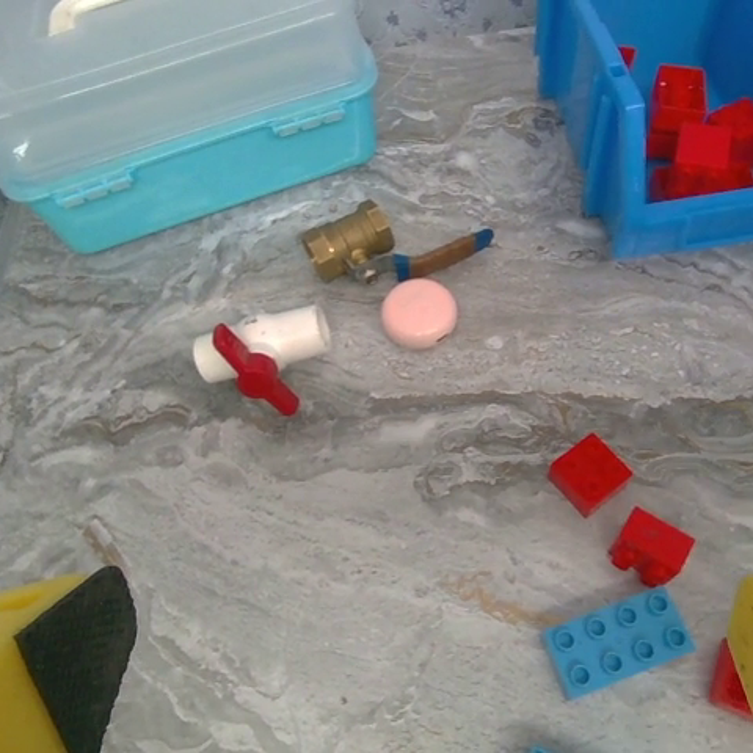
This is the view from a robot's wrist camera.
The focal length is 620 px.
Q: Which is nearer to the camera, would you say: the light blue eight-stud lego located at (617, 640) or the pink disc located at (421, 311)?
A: The light blue eight-stud lego
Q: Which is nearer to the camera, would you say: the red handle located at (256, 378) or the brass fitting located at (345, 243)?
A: The red handle
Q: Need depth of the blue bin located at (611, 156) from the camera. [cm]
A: Roughly 38.1 centimeters
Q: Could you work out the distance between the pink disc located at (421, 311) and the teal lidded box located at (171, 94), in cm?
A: Roughly 21.1 centimeters
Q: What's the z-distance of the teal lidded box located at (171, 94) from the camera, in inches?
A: Roughly 15.3 inches
